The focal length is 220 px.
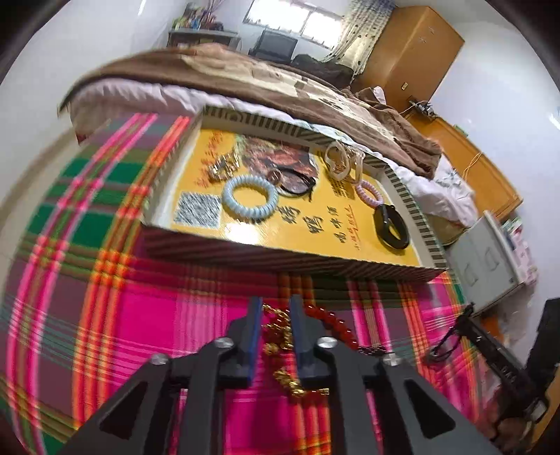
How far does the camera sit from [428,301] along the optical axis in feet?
0.71

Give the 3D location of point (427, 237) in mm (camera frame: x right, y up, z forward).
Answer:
(212, 11, 251)

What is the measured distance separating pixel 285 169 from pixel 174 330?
0.683 feet

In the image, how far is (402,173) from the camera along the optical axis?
2.183ft

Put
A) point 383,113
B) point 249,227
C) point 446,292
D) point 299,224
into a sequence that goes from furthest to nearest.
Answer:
point 383,113
point 446,292
point 299,224
point 249,227

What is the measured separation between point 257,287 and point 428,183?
0.93 metres

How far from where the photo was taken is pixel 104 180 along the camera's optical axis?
0.16 m

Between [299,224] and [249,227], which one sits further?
[299,224]

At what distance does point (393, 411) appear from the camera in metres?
0.04

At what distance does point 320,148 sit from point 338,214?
0.476 feet

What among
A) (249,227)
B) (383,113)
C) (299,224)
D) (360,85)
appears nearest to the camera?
(249,227)

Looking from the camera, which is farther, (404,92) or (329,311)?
(404,92)

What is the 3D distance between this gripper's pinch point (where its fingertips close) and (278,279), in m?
0.04

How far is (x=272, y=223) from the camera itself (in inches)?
7.56

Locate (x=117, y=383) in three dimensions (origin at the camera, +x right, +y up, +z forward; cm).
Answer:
(-9.4, -8.2, 8.0)

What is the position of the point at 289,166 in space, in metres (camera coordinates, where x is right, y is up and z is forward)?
(0.015, 0.100, 0.260)

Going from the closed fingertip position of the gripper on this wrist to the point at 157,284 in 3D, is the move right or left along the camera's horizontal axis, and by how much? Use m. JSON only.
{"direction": "left", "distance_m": 0.082}

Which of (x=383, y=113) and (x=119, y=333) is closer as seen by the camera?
(x=119, y=333)

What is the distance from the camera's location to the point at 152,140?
0.21 meters

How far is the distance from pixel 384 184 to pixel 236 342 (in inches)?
14.57

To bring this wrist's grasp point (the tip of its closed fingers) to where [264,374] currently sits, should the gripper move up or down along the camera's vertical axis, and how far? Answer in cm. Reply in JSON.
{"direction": "down", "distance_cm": 4.8}

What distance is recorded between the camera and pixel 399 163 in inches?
28.56

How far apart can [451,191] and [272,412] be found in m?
1.25

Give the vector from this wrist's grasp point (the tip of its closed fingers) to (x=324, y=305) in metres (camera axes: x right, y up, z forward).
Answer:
(0.038, -0.013, 0.036)

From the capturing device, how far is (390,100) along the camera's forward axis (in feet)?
4.99

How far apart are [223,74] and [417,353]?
37.23 inches

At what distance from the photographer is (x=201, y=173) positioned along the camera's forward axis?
20.1 centimetres
